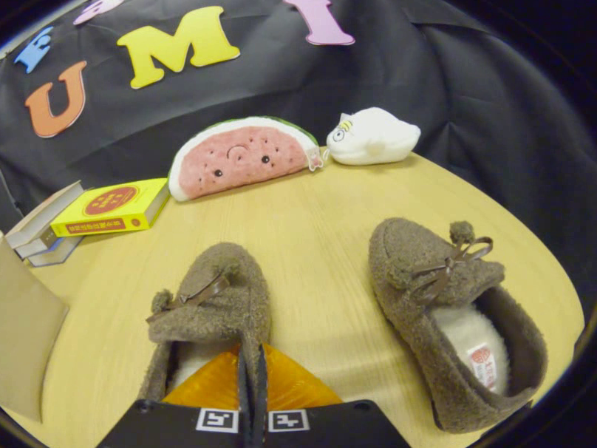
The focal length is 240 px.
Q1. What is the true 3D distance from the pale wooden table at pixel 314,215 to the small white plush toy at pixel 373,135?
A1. Roughly 9.2 in in a straight line.

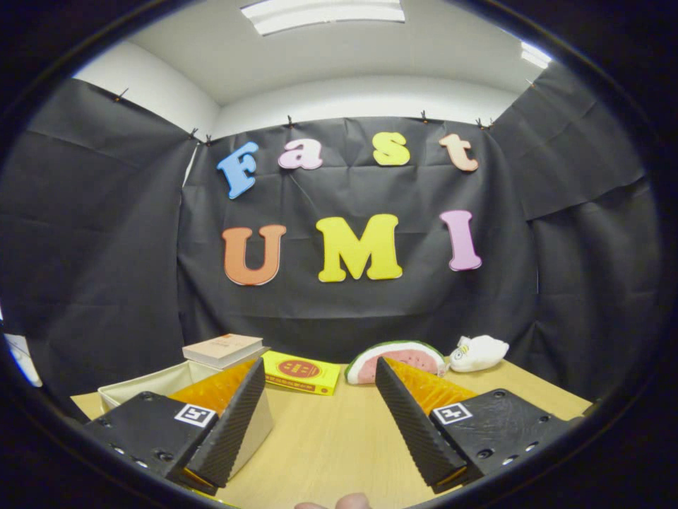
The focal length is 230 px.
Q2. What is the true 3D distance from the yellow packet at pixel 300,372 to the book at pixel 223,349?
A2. Roughly 11.0 in in a straight line.

